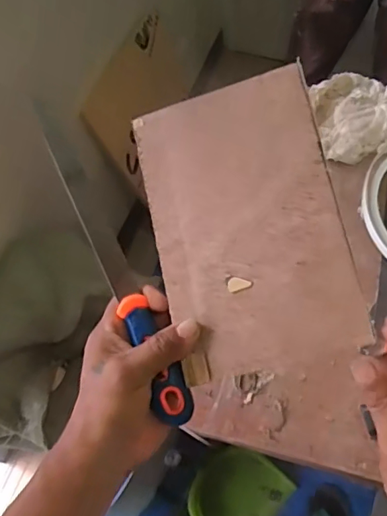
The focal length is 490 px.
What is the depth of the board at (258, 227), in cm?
38.1
